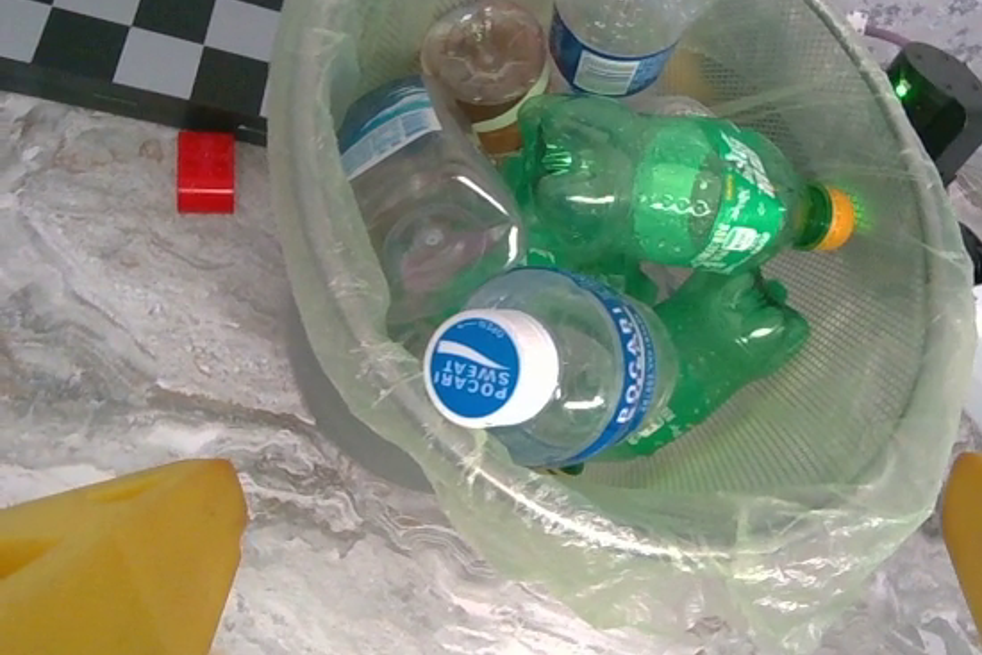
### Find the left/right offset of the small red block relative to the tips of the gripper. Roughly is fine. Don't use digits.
Two hundred thirty-five millimetres to the left

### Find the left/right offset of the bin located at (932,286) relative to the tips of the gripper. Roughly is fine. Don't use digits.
One hundred forty-one millimetres to the right

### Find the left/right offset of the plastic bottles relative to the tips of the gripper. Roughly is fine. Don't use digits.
Forty-nine millimetres to the left

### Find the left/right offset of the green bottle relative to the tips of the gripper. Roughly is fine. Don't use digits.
Thirty-seven millimetres to the right

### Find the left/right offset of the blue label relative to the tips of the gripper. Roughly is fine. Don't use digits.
Ten millimetres to the right

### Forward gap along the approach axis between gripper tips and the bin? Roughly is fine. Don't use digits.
One hundred eighty-one millimetres

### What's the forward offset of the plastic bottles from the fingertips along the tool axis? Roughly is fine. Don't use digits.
One hundred twenty-two millimetres

